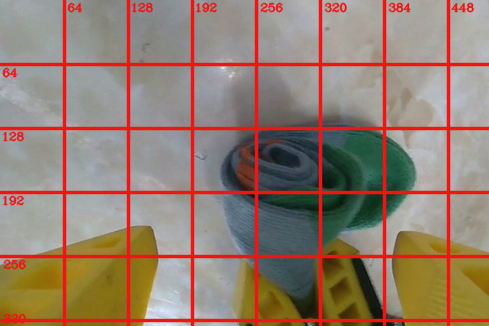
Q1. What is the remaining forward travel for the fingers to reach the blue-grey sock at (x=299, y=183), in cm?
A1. 4.4 cm.

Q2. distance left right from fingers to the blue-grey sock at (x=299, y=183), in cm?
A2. 1.0 cm right to line up with the blue-grey sock at (x=299, y=183).

